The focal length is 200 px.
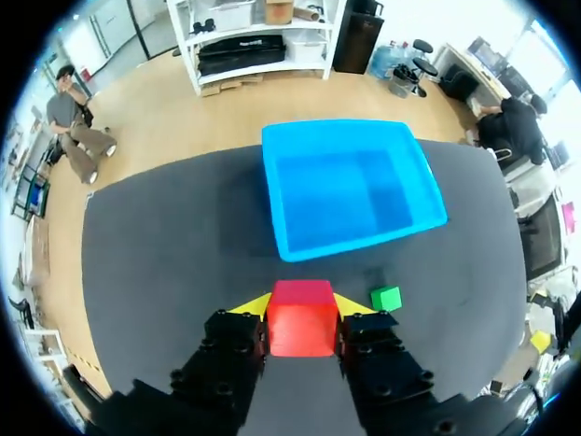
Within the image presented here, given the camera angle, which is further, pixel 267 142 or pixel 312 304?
pixel 267 142

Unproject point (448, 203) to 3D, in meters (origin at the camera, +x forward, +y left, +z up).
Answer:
(0.291, -0.305, 0.031)

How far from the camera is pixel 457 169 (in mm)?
318

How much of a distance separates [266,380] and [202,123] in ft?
4.890

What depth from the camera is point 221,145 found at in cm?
116.1

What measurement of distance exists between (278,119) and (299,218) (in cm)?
117.8

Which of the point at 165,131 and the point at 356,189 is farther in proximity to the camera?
the point at 165,131

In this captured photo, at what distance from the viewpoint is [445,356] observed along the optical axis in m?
0.203

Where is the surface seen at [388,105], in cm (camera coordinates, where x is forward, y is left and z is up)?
(133.9, -82.9, 98.7)

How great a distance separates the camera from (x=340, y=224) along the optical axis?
0.878 feet

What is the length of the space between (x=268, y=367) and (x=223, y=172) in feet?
0.965

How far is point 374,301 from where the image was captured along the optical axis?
0.232 metres

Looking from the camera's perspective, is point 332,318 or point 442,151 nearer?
point 332,318

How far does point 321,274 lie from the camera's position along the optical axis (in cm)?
24.9

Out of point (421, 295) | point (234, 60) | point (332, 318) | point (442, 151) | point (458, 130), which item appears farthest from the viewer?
point (458, 130)

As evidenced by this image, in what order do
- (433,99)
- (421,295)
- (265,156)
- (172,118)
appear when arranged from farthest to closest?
1. (433,99)
2. (172,118)
3. (421,295)
4. (265,156)

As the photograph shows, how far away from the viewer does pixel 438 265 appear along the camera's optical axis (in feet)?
0.837

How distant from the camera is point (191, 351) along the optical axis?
0.204 m

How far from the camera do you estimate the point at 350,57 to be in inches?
49.65

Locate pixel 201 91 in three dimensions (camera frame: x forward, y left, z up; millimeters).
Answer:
(1284, 762, 1059)

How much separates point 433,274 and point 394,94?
73.26 inches

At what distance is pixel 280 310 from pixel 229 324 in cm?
2.5

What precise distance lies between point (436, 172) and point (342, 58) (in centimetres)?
165.5
